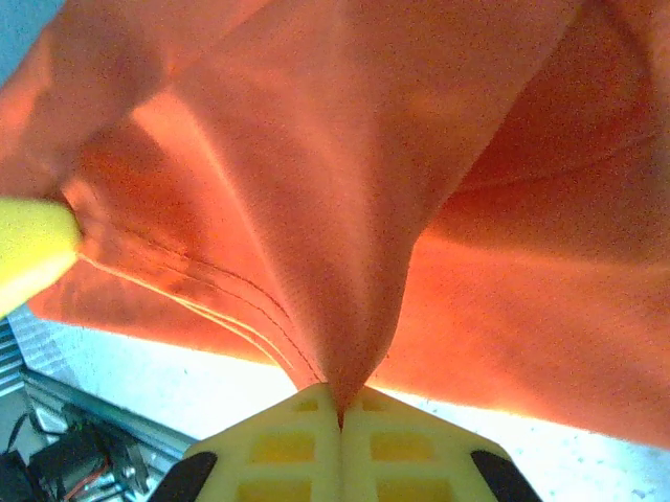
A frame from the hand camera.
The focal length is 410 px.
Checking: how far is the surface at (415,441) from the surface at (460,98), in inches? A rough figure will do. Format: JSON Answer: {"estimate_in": 4}
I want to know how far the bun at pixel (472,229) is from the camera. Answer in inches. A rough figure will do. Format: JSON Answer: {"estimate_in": null}
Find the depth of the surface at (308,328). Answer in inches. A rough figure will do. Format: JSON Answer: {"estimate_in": 4}
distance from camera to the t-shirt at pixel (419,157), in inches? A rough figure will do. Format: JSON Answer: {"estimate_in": 5}
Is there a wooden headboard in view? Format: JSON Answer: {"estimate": false}
